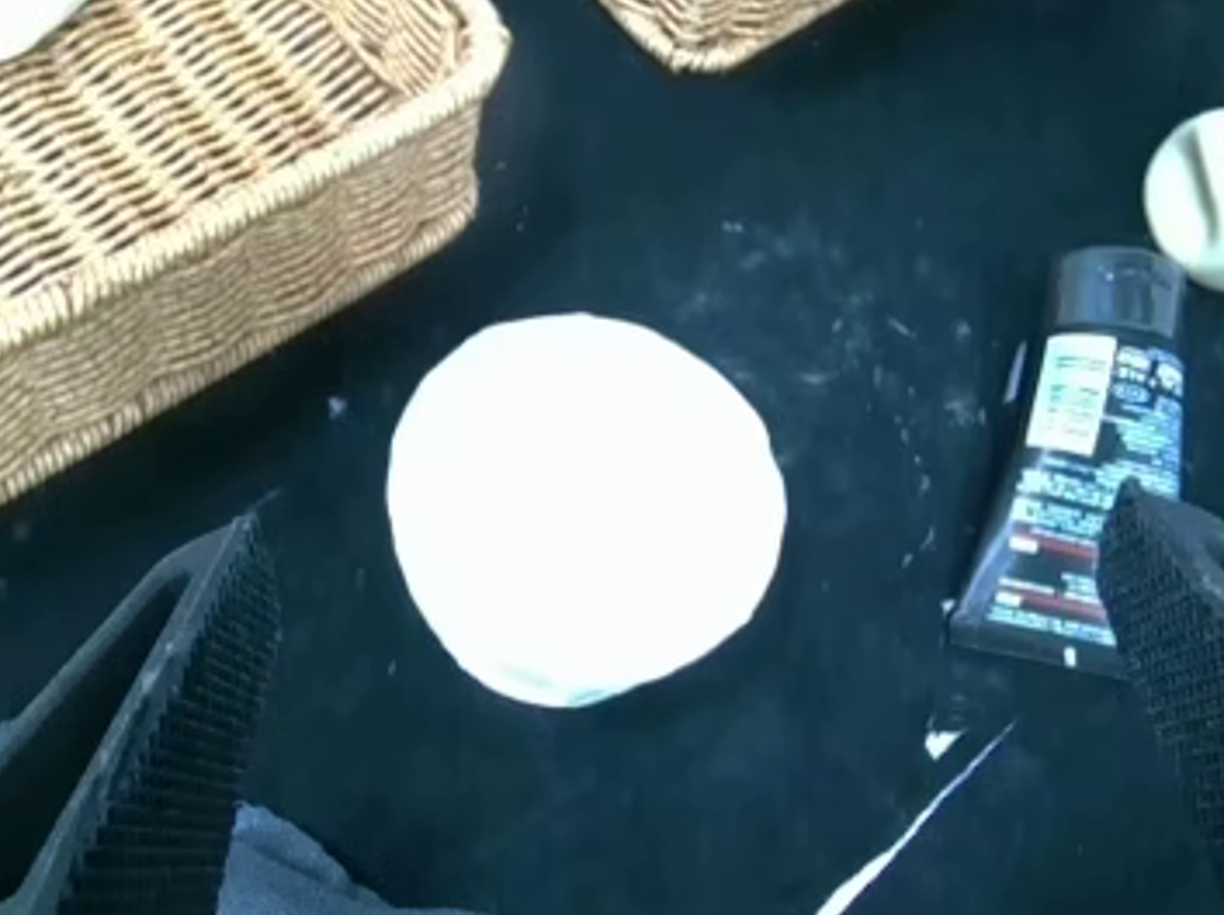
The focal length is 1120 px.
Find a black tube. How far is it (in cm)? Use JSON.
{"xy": [1107, 376], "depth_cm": 33.4}
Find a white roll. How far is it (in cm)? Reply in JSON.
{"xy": [584, 480], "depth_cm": 29.0}
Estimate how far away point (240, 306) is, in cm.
29.9
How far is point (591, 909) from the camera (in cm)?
29.1
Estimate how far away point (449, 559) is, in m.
0.279
